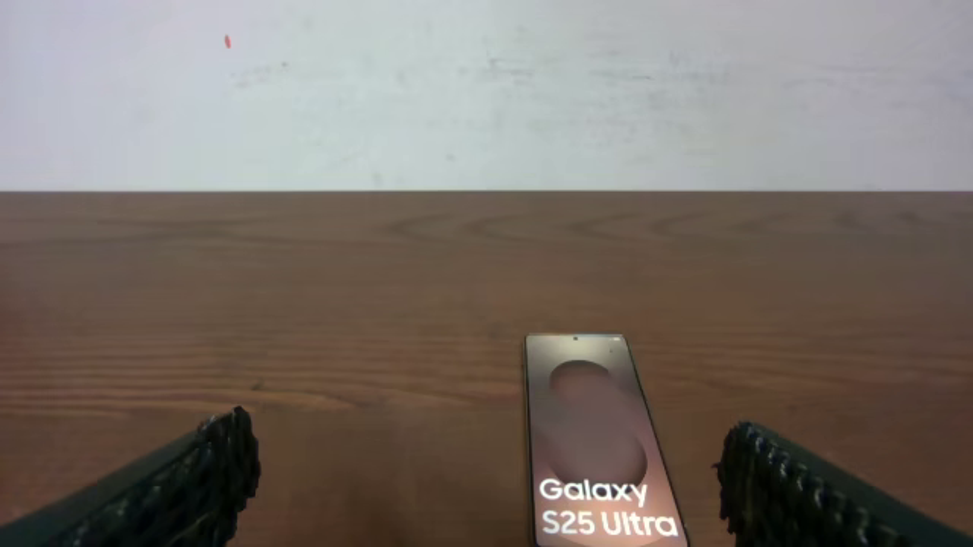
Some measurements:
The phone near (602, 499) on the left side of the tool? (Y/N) N
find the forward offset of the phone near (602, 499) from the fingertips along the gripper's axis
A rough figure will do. 0.11 metres
